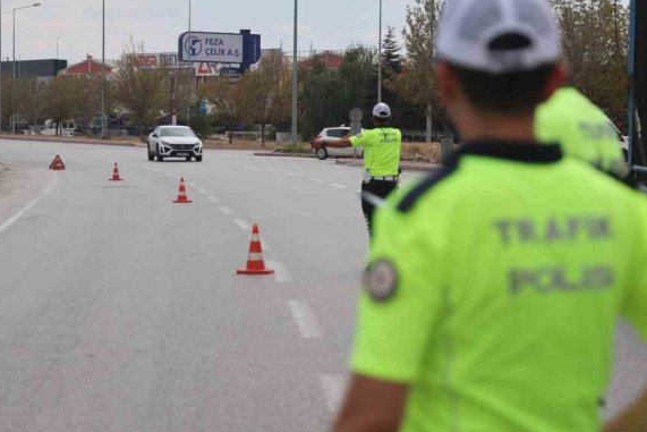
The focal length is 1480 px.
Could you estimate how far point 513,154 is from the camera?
2.25 metres

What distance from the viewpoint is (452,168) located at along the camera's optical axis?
2235 mm

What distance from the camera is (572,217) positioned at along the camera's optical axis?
2.25m

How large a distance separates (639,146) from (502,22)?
11.1 m

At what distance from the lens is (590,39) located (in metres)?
41.6

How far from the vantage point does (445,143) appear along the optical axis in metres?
51.3

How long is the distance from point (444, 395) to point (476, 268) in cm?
20

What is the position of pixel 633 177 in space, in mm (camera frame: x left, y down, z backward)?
(-2793, -347, -13305)

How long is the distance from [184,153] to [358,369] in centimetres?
5353

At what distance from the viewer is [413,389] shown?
2237mm

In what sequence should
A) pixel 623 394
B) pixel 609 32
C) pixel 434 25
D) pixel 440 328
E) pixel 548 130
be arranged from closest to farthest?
pixel 440 328 → pixel 548 130 → pixel 623 394 → pixel 609 32 → pixel 434 25

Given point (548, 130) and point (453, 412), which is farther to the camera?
point (548, 130)

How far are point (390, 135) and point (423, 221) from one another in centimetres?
1258

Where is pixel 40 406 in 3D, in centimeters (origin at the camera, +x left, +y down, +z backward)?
(153, 103, -803)

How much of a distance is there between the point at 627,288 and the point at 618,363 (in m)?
7.30

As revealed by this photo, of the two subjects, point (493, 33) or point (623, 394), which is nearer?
point (493, 33)

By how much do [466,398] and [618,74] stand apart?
122 ft

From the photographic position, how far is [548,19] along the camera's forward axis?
2.29 meters

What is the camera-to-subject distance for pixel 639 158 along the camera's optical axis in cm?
1312

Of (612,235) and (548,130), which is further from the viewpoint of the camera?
(548,130)

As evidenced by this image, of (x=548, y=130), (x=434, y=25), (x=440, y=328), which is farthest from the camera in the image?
(x=434, y=25)

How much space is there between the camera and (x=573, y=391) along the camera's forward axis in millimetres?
2274

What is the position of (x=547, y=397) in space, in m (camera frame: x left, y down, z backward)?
(-0.34, 0.28, -2.24)
